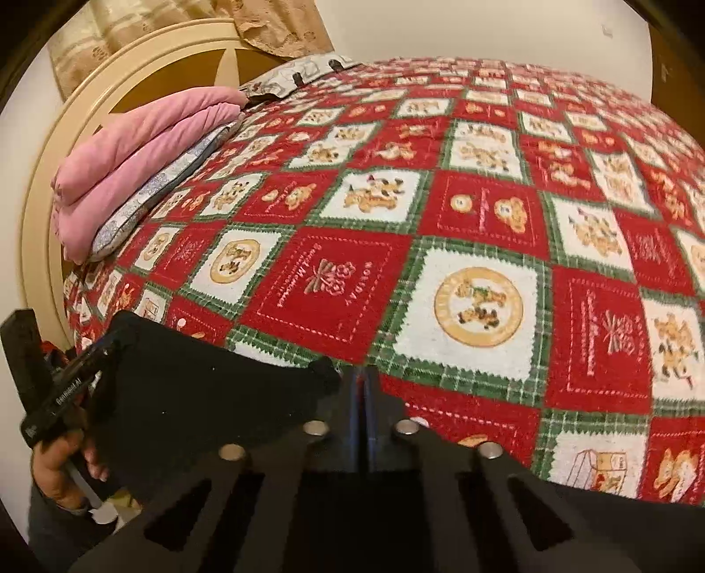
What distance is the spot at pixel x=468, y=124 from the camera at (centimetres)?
27.6 cm
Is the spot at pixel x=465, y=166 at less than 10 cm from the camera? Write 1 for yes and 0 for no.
0
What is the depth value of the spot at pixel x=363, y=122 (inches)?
13.5 in
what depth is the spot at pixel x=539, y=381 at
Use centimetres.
11.1 cm
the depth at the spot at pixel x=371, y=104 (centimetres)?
39.3 cm
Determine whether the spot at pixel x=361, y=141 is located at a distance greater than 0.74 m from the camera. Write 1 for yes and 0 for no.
0
